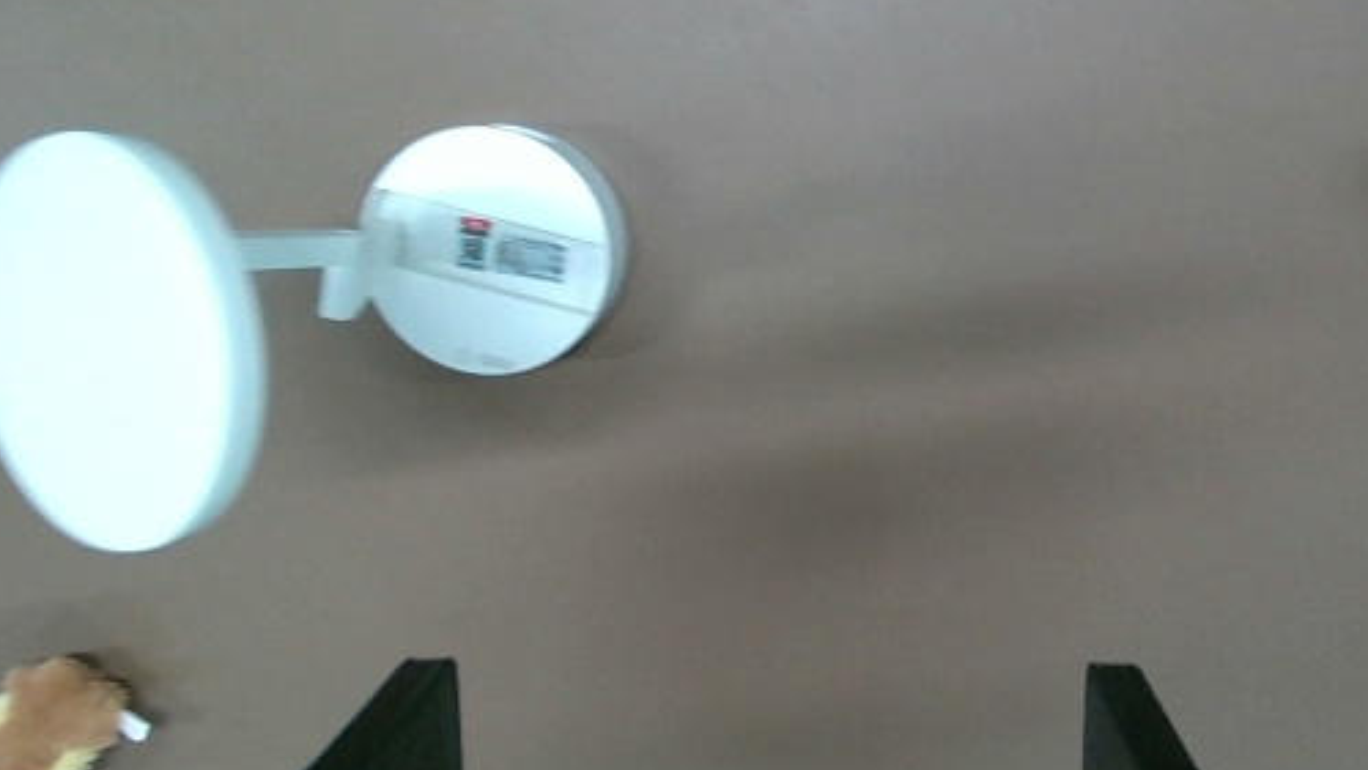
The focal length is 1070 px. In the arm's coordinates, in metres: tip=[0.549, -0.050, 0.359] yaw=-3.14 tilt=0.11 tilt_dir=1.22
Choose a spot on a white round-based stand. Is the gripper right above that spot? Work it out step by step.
White round-based stand: at (111, 313)
Going straight down, the gripper lands at: (848, 272)
Offset right in the picture ≈ -0.192 m
Offset up in the picture ≈ 0.034 m, after correcting for the viewing angle (in raw pixels, the point is below the landing spot)
Picture right, in the arm's axes = (cos(yaw), sin(yaw)) = (cos(-3.14), sin(-3.14)) = (-1.000, -0.002)
Picture up, in the arm's axes = (-sin(yaw), cos(yaw)) = (0.002, -1.000)
Move = offset right * picture right + offset up * picture up = -0.192 * (-1.000, -0.002) + 0.034 * (0.002, -1.000) = (0.192, -0.034) m
New position = tip + move = (0.549, -0.050) + (0.192, -0.034) = (0.741, -0.084) m
Distance to move = sqrt(0.192^2 + (-0.034)^2) = 0.195 m
Lined up (within 0.02 m)? 0.195 >= 0.02, so no
